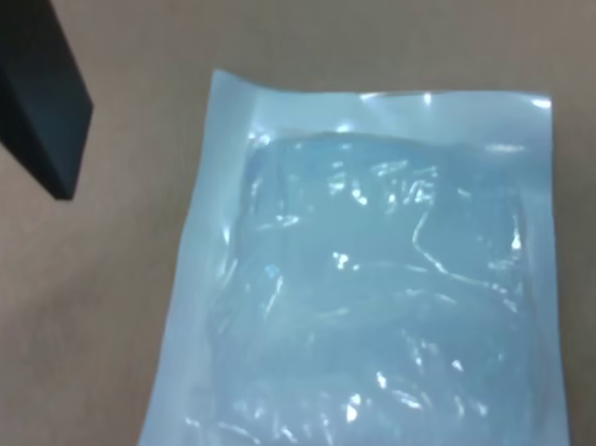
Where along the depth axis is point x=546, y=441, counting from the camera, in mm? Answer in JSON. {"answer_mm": 129}
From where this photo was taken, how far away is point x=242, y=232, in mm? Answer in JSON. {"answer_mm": 121}
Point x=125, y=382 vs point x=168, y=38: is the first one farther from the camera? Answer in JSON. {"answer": false}
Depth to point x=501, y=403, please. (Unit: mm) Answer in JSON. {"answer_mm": 110}
